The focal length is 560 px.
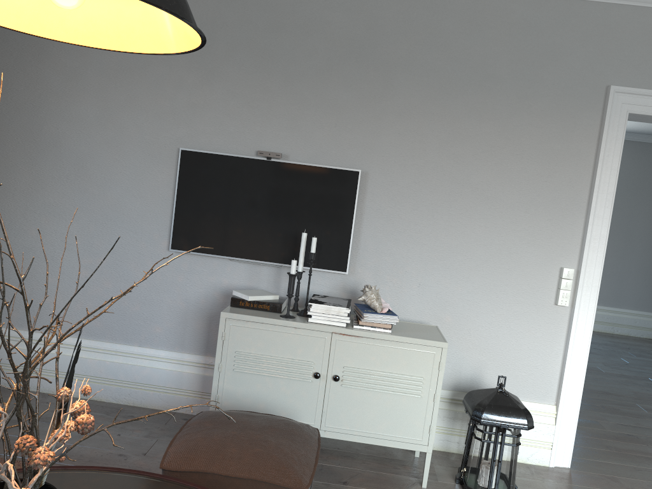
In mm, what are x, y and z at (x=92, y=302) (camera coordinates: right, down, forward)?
(-1417, 376, 3429)

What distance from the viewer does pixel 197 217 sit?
10.9 feet

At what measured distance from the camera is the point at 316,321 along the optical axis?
2872 millimetres

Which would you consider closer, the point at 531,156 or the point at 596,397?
the point at 531,156

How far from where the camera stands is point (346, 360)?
2.83m

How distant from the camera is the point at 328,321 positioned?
2.87m

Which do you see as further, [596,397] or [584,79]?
[596,397]

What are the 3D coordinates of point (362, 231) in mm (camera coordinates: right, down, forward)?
(214, -55, 3298)

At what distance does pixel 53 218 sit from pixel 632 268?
7.33 meters

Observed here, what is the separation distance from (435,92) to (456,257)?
37.5 inches

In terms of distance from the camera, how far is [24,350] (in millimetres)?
3432

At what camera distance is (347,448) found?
10.5ft

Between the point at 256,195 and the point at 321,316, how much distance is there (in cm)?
86

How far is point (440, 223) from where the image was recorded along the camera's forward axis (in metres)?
3.27

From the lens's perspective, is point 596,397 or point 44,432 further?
point 596,397

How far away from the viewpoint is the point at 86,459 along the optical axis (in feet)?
8.94

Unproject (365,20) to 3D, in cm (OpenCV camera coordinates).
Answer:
(23, -125, 321)

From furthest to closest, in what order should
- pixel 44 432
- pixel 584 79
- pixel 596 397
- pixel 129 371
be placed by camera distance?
1. pixel 596 397
2. pixel 129 371
3. pixel 584 79
4. pixel 44 432

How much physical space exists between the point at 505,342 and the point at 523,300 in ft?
0.87

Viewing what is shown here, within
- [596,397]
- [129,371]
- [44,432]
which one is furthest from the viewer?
[596,397]

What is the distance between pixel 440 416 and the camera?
3.31 metres

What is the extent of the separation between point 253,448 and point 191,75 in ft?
7.12

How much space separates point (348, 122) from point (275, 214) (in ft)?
2.22
